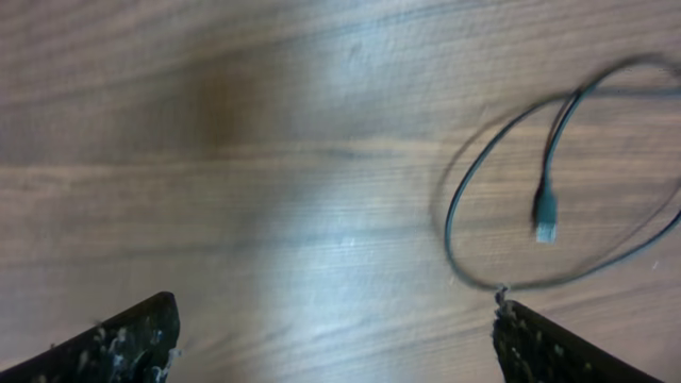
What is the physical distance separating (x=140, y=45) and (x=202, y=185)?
0.10 meters

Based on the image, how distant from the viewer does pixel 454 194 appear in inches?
10.61

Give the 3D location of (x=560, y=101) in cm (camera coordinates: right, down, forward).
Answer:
(15.9, -6.6, 25.0)

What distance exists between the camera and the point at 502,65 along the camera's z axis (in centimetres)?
23.6

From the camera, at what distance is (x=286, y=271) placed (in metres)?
0.28

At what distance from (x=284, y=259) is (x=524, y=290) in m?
0.22

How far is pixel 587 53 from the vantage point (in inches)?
9.39

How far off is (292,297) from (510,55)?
0.25m

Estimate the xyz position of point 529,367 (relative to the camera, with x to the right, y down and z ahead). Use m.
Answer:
(0.044, 0.042, 0.081)

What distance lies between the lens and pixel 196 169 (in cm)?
24.2

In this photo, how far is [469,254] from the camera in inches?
11.56

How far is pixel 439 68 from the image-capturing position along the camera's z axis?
0.763ft

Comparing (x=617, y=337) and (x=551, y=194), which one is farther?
(x=617, y=337)

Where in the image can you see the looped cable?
(449, 217)

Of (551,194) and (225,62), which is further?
(551,194)

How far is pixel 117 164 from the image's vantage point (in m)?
0.23

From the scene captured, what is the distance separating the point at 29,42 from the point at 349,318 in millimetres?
297

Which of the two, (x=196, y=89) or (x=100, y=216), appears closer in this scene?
(x=196, y=89)
